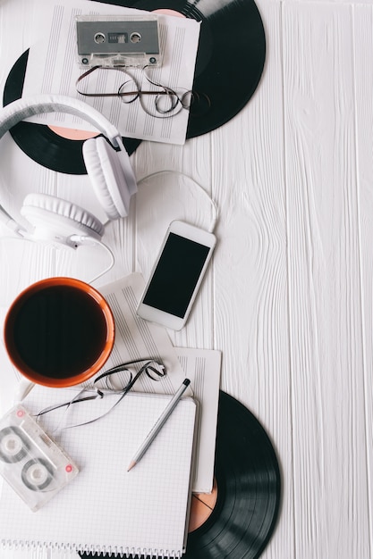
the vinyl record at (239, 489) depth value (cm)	92
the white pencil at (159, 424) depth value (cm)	91
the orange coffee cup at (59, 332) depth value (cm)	86
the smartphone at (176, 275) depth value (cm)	95
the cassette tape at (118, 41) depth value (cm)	97
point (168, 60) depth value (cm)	98
